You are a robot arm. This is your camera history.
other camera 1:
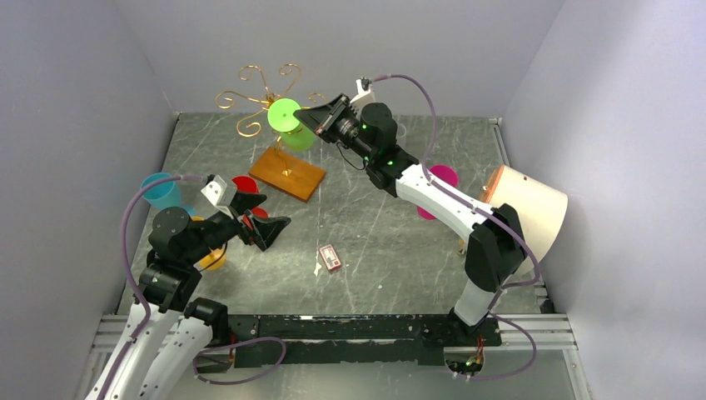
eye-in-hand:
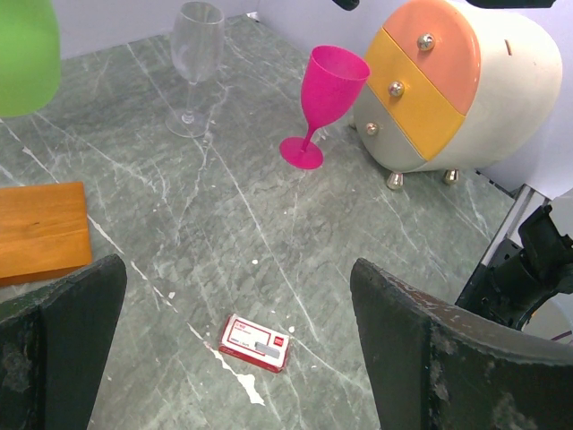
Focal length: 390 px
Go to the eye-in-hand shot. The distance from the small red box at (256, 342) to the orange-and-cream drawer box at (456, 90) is 396 millimeters.
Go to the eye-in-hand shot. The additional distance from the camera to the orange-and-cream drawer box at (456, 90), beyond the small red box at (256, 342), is 104 millimeters.
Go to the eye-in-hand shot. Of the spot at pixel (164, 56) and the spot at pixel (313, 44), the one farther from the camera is the spot at pixel (313, 44).
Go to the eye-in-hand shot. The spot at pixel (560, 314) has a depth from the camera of 587 millimeters.
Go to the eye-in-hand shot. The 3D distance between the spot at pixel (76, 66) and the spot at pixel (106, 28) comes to 96 millimeters.
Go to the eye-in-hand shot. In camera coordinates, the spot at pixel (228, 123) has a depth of 637 millimeters.
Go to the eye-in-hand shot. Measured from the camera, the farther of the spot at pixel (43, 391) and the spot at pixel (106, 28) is the spot at pixel (106, 28).
